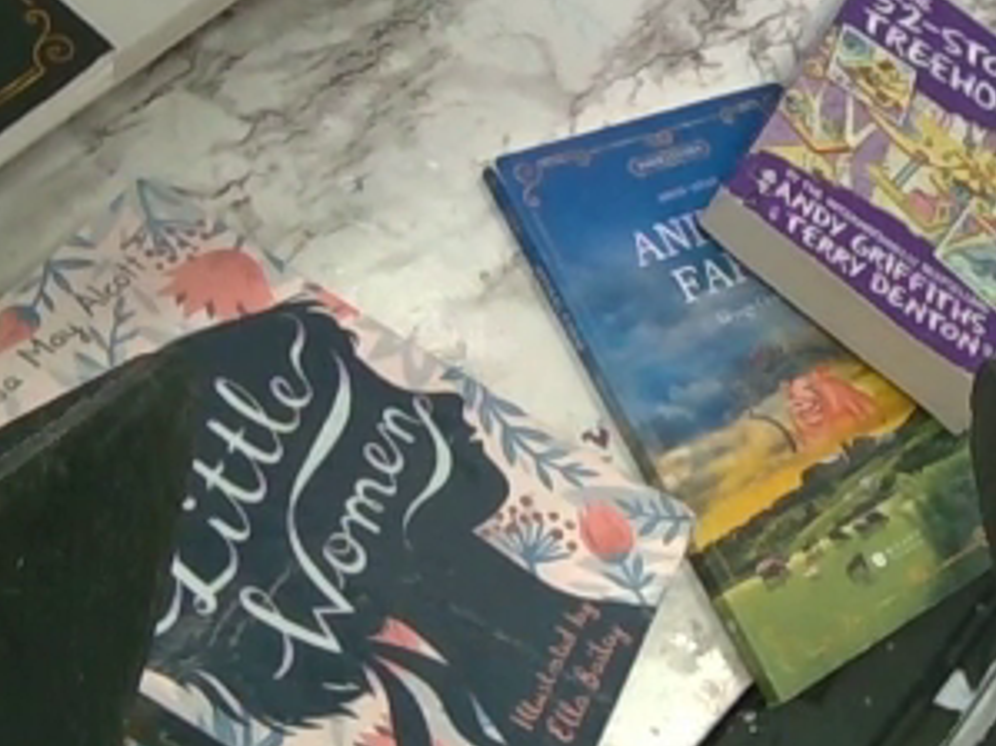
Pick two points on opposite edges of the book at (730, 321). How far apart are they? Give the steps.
Real size ~ 20.8 cm
Endpoints: (626, 125), (894, 632)
Size in the image = sqrt((894 - 626)**2 + (632 - 125)**2) = 573 px
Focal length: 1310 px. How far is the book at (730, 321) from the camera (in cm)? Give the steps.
Distance = focal length * real size / size in the image = 1310 * 20.8 / 573 = 47.6 cm
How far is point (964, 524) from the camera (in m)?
0.48
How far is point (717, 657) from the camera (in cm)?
42.4
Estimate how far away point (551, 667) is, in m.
0.34
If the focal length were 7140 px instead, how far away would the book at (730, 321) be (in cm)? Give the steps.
Distance = focal length * real size / size in the image = 7140 * 20.8 / 573 = 259.2 cm
